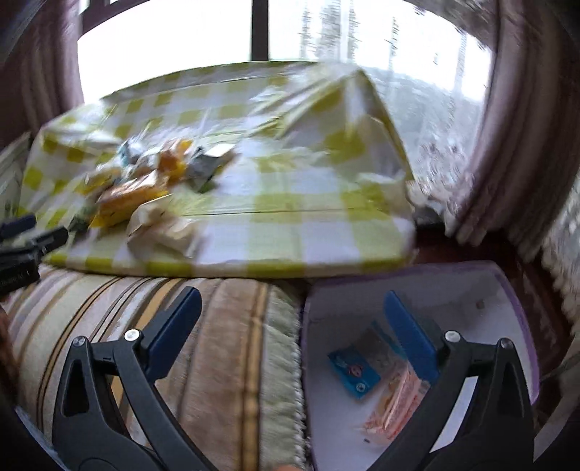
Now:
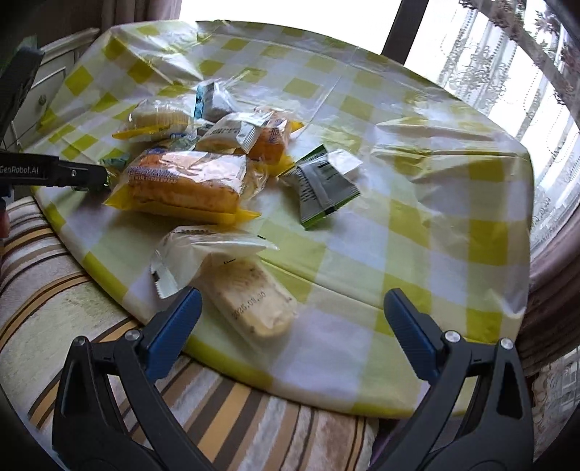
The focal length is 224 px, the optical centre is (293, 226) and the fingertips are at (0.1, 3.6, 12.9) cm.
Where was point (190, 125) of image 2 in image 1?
[123, 171]
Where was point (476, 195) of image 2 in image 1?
[325, 121]
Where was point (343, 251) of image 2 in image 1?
[225, 194]
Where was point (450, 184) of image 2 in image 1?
[304, 125]
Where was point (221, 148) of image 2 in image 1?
[142, 174]
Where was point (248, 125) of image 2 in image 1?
[152, 154]
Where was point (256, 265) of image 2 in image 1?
[174, 215]
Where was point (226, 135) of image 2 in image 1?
[142, 166]
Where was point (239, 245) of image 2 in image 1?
[159, 199]
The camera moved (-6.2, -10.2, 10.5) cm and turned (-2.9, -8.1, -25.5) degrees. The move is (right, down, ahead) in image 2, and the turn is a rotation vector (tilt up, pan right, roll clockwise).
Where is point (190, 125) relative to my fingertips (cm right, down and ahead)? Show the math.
In image 1: (123, 171)
Lens distortion: too large to triangulate
Depth by eye ~ 20.9 cm
Right of the camera ~ -11.3 cm
Down from the camera ~ -11.0 cm
Offset = (right, down, depth) - fingertips = (-11.3, -11.0, 20.9) - (0.1, 3.6, 12.9) = (-11.4, -14.6, 8.0) cm
Is that point where the fingertips would close? no
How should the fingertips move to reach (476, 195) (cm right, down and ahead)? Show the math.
In image 1: (325, 121)
Lens distortion: too large to triangulate
Depth by eye ~ 21.3 cm
Right of the camera ~ 23.4 cm
Down from the camera ~ -4.0 cm
Offset = (right, down, depth) - fingertips = (23.4, -4.0, 21.3) - (0.1, 3.6, 12.9) = (23.3, -7.6, 8.4) cm
Is that point where the fingertips would close? no
